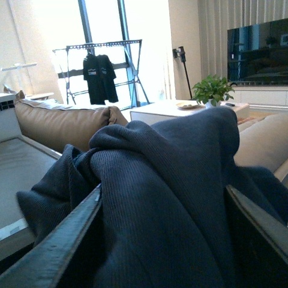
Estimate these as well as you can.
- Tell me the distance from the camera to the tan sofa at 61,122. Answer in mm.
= 780
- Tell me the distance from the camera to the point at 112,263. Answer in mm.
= 69
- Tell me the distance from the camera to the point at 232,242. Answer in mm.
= 87
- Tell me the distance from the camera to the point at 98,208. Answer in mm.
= 76
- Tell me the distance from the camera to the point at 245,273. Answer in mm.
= 80
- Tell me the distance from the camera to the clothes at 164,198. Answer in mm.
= 82
